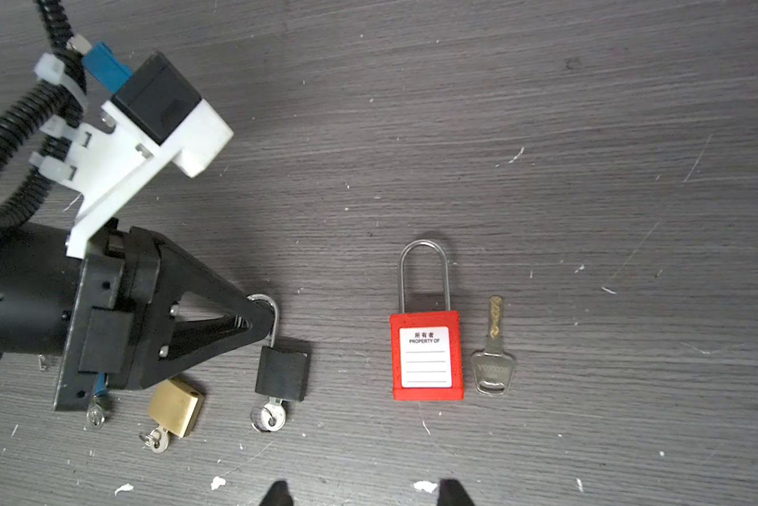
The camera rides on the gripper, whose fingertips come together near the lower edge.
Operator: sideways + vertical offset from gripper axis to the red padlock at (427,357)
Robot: The alignment correction needed for the red padlock at (427,357) in the tool frame is 3.5 centimetres to the right and 4.3 centimetres down.
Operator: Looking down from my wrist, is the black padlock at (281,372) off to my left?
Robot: yes
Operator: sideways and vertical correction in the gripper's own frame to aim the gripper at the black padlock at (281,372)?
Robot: The sideways and vertical offset from the gripper's axis to the black padlock at (281,372) is 5.1 centimetres to the left and 6.9 centimetres down.
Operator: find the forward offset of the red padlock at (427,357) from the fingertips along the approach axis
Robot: The gripper's remaining advance to be level with the red padlock at (427,357) is 10.8 centimetres.
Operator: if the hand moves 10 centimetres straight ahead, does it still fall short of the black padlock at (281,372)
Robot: yes
